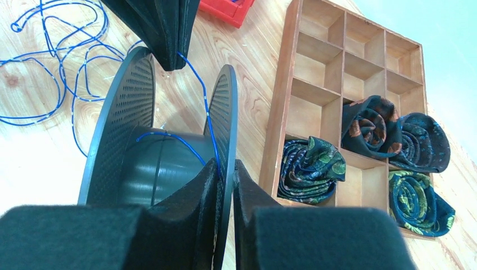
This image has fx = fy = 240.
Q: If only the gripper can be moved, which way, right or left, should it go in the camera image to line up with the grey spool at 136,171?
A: Left
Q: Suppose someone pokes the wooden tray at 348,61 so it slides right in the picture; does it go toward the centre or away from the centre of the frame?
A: Away from the centre
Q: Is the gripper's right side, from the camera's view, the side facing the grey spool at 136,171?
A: No
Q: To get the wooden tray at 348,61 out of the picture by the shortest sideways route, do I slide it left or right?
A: Right
